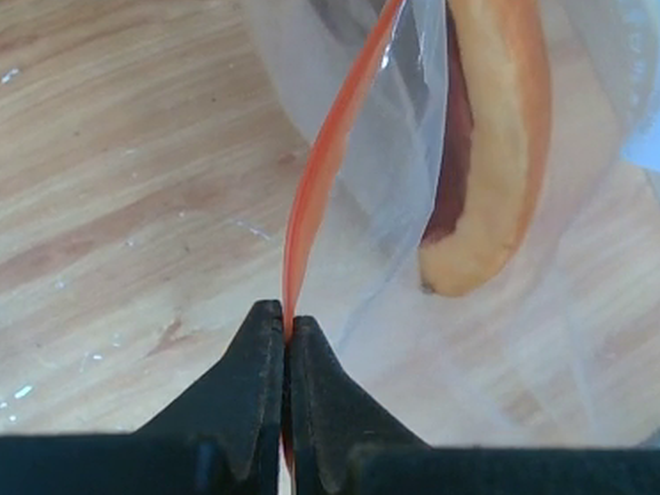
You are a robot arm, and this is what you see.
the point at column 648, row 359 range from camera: 46.2 centimetres.
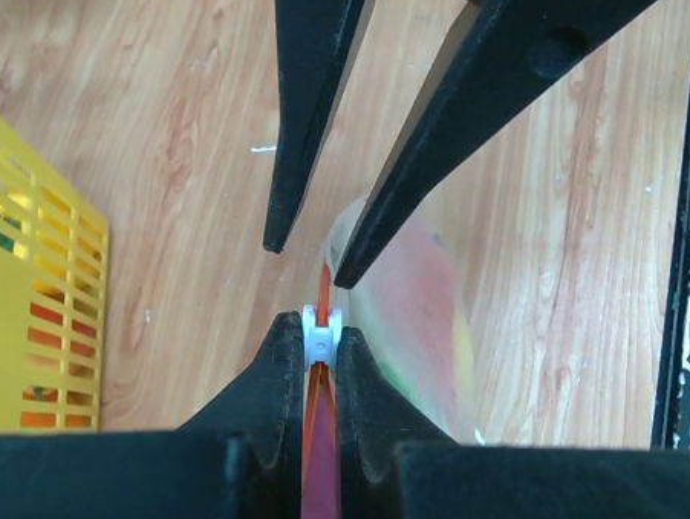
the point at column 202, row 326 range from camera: 43.7 centimetres.
